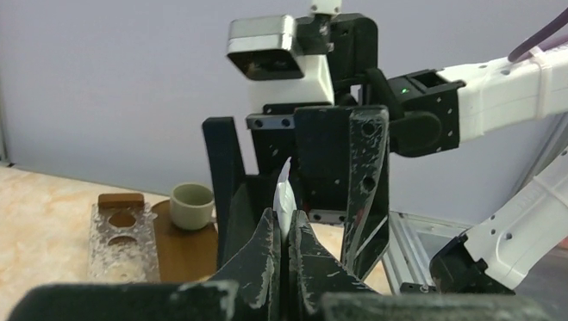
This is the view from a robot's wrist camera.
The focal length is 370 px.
The extra depth of the spot at pixel [444, 171] over the spot at pixel [189, 21] is 125 millimetres.
Judging by eye, the spot at pixel [190, 86] is 665 millimetres from the camera.
In camera coordinates, the spot at pixel [164, 43] has a depth of 631 millimetres.
The spot at pixel [305, 27] has a depth from the camera of 220 millimetres.
In camera coordinates, the spot at pixel [46, 138] has a depth of 705 millimetres.
The spot at pixel [444, 171] and the spot at pixel [537, 116] sit about 432 millimetres from each other.
Going straight from the spot at pixel [190, 86] to the spot at pixel [164, 43] covers 83 millimetres.
In camera coordinates, the spot at pixel [537, 116] has a depth of 326 millimetres.
